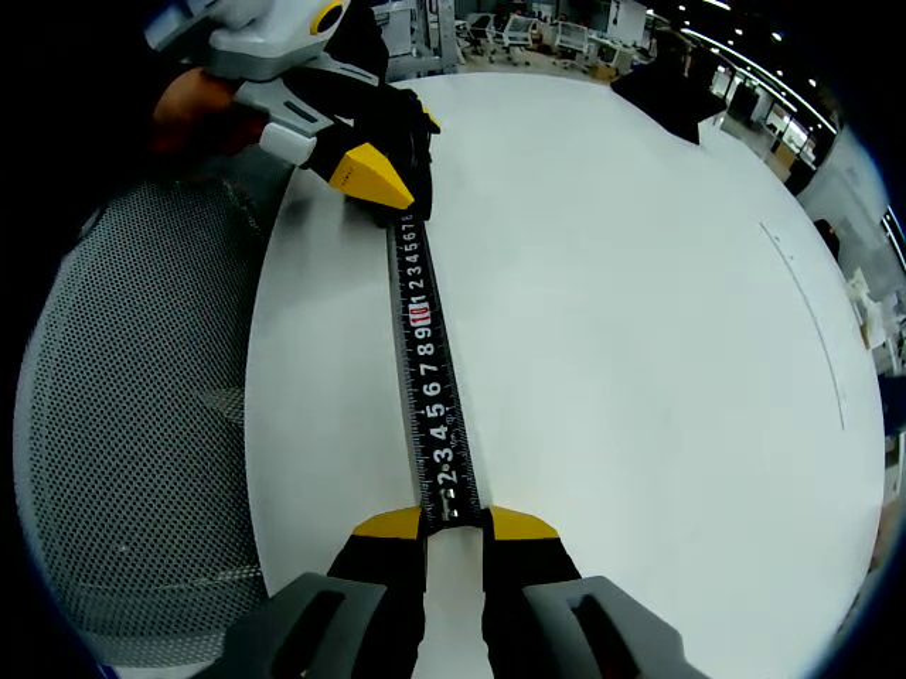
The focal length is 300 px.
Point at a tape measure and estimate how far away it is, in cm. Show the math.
Position in the image: (435, 423)
Endpoints: (400, 378), (452, 368)
Size in pixels = √((452 - 400)² + (378 - 368)²) = 53 px
Physical size ≈ 2.3 cm
Depth = focal length · physical size / size in pixels = 300 · 2.3 / 53 = 13.0 cm
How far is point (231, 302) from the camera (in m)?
0.177
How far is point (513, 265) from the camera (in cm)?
16.6
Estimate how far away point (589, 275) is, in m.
0.162
